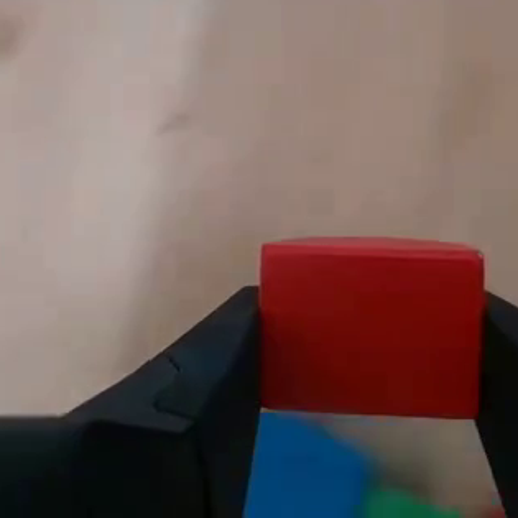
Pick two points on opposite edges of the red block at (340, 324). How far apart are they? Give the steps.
True size ~ 3.7 cm
Edges: (262, 321), (480, 330)
Apparent size = sqrt((480 - 262)**2 + (330 - 321)**2) = 218 px
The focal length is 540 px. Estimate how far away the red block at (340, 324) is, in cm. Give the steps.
Depth = focal length * true size / apparent size = 540 * 3.7 / 218 = 9.2 cm
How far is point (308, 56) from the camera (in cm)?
16.2
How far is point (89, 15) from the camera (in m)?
0.153
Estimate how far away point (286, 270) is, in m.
0.089
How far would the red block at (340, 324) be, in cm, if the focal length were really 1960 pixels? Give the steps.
Depth = focal length * true size / apparent size = 1960 * 3.7 / 218 = 33.3 cm
